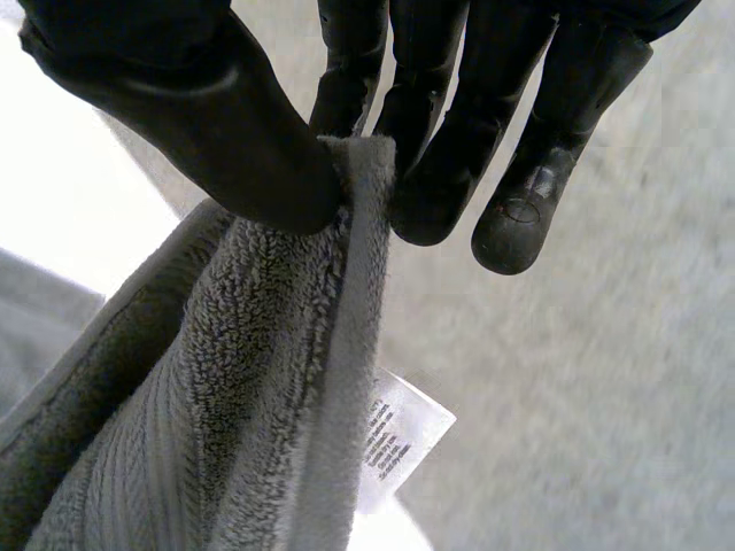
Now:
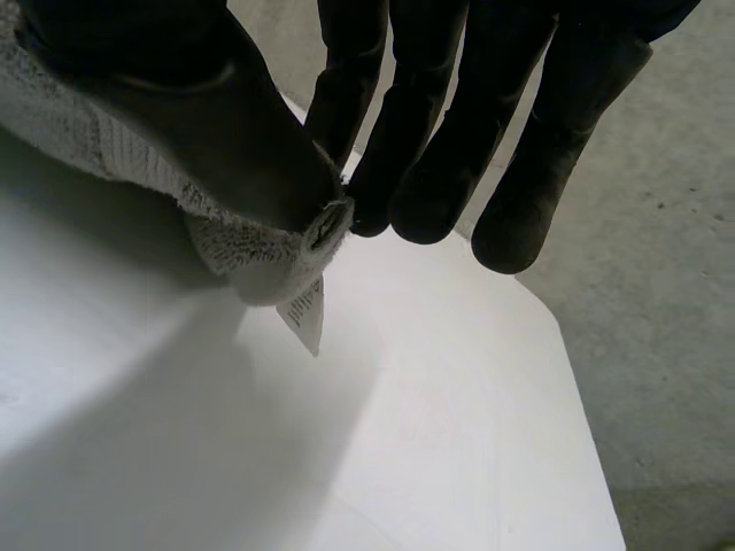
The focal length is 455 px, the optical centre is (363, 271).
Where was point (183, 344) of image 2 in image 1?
out of view
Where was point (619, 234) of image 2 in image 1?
[509, 505]
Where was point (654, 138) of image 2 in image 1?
[545, 429]
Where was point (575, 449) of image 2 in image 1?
out of view
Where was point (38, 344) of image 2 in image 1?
out of view
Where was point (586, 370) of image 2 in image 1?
out of view
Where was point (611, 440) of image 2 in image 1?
out of view
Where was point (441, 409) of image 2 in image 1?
out of view
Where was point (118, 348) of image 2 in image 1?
out of view
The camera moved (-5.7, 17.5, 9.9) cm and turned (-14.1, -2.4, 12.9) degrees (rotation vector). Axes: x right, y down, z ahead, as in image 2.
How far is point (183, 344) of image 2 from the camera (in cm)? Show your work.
In image 1: out of view, so can't triangulate
Depth ≈ 20.5 cm
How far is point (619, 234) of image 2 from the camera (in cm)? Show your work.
In image 1: (509, 505)
Lens distortion: small
Without the rotation = (509, 505) rotated by (14.1, 2.4, -12.9) degrees = (551, 344)
Parallax in y = 344 − 234 = 110 px
Pixels from centre = 344 − 271 = 73 px
Depth = (focal length × move down − pixels from centre × move ahead) ÷ parallax = (455 × 17.5 − 73 × 9.9) ÷ 110 = (7962.5 − 722.7) ÷ 110 = 7239.8 ÷ 110 = 65.8 cm
